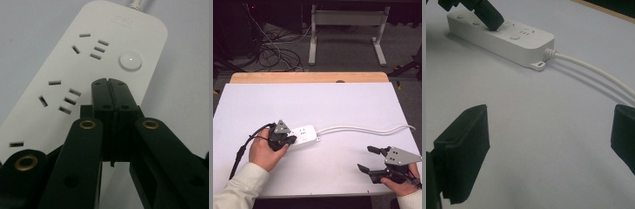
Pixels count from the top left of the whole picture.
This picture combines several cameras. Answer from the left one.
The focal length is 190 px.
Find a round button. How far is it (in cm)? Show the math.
Location: (130, 61)
Endpoints: (119, 61), (142, 61)
Size in pixels = 142 - 119 = 23 px
Physical size ~ 1.6 cm
Distance from the camera = focal length * physical size / size in pixels = 190 * 1.6 / 23 = 13.2 cm
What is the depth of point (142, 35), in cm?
13.6
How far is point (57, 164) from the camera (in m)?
0.059
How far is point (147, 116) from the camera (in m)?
0.143
